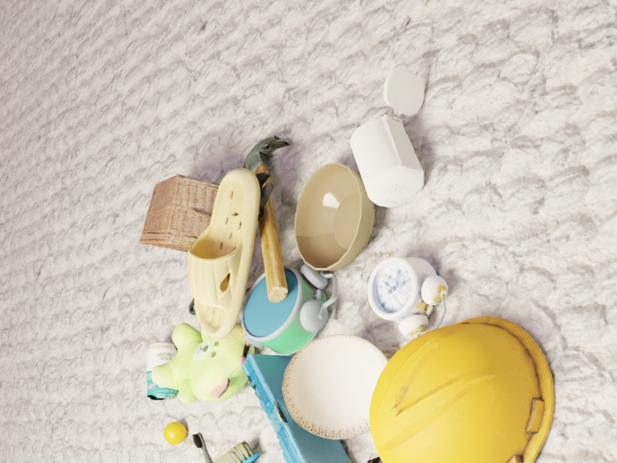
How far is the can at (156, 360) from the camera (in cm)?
141.1
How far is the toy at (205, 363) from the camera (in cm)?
126.0
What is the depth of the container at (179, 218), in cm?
130.7
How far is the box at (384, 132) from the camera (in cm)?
100.8
